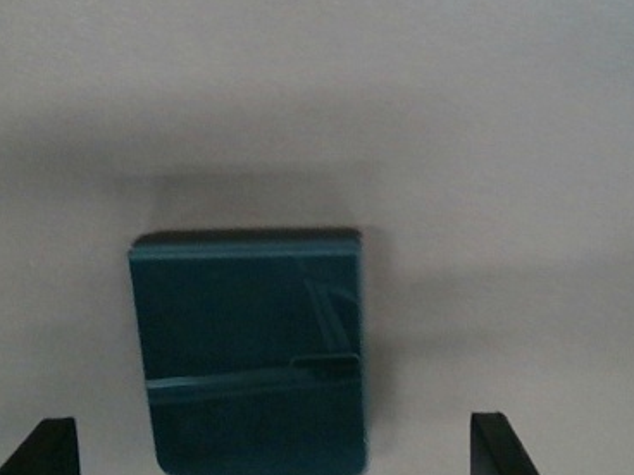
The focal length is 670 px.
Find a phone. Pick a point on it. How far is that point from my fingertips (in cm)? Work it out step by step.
Where the fingertips would meet: at (275, 427), depth: about 16.4 cm
Phone: at (254, 351), depth: about 20.5 cm
Forward = object depth - fingertip depth = 20.5 - 16.4 = 4.1 cm
Right of the fingertips: about -0.9 cm
Down from the fingertips: about -0.8 cm
Total distance = sqrt(forward^2 + right^2 + down^2) = sqrt(4.1^2 + (-0.9)^2 + (-0.8)^2) = 4.3 cm
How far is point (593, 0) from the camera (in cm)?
18.7
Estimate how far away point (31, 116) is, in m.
0.213
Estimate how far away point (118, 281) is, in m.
0.224
